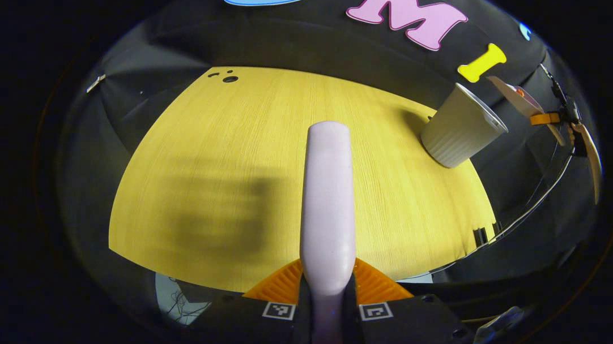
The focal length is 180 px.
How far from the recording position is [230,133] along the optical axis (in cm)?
38.2

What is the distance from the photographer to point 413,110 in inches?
25.09

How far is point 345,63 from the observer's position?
1.859 feet

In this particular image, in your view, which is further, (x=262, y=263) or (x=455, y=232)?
(x=455, y=232)

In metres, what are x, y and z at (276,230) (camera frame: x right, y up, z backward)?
(-0.051, -0.108, -0.279)

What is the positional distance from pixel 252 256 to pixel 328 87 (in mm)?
617

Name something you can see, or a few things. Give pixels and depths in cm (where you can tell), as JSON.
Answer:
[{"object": "dark bracket", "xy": [480, 236]}, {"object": "yellow table", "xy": [218, 157], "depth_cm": 33.9}, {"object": "white broom handle", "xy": [327, 196], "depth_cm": 11.0}, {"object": "white ribbed garbage bin", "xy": [462, 134], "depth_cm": 34.8}, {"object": "dustpan", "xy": [518, 102]}]

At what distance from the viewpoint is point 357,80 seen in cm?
63.5

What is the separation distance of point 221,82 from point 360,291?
27.18 inches

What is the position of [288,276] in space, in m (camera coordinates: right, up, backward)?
(-0.014, -0.075, -0.097)

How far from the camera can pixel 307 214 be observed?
0.352 feet

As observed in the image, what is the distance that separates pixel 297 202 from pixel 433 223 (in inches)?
12.69

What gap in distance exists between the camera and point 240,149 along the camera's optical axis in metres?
0.360

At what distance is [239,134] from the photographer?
1.259 feet

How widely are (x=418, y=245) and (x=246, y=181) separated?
0.377 m

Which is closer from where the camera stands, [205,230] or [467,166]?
[205,230]

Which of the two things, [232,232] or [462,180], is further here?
[462,180]

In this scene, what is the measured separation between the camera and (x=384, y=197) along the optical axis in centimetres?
35.3
